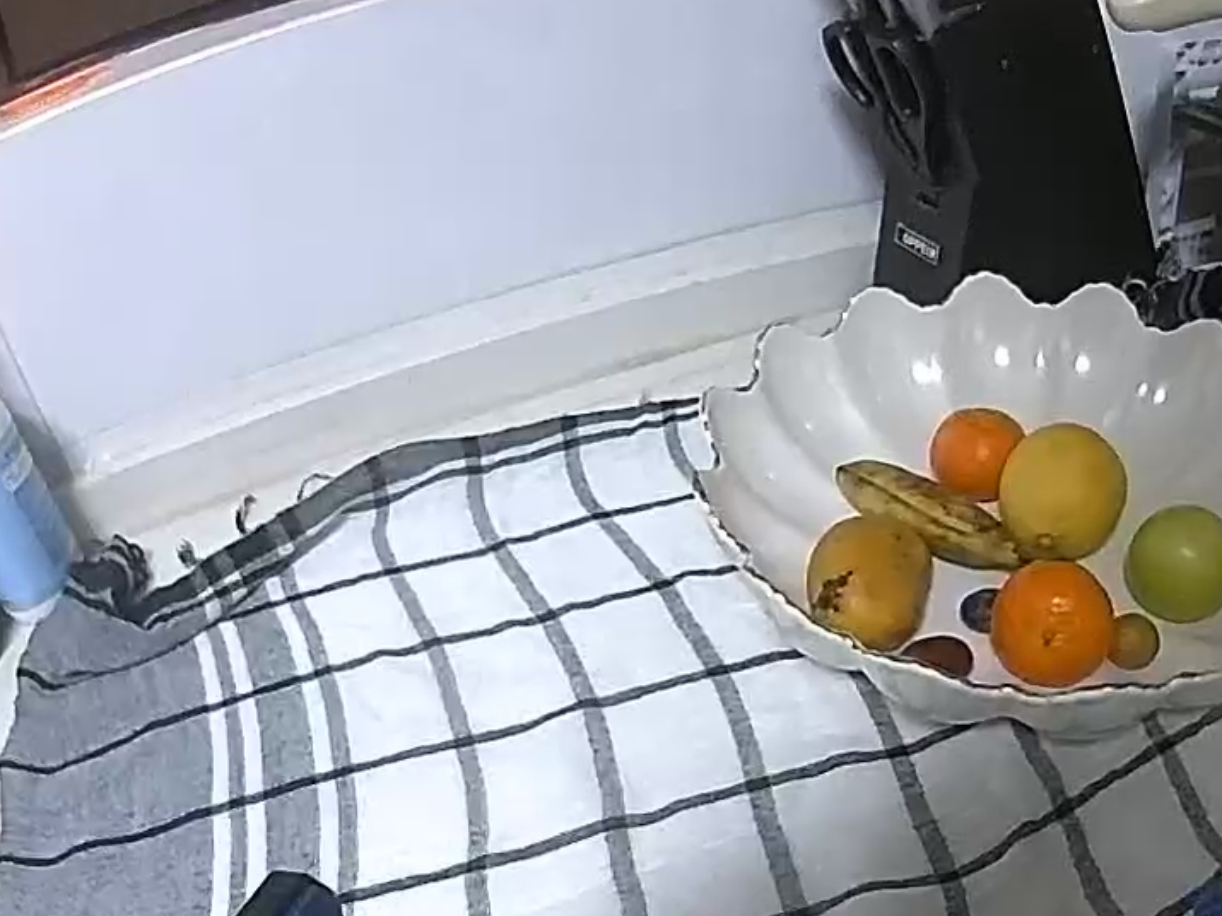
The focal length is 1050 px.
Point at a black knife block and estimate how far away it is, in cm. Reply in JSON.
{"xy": [1012, 127], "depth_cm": 49.7}
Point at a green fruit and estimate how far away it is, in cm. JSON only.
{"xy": [1183, 563], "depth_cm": 40.3}
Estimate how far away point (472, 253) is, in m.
0.557
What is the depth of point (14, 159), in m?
0.403
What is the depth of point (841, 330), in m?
0.517
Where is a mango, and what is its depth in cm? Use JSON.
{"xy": [867, 580], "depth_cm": 39.8}
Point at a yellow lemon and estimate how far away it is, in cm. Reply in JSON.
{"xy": [1063, 489], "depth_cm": 42.7}
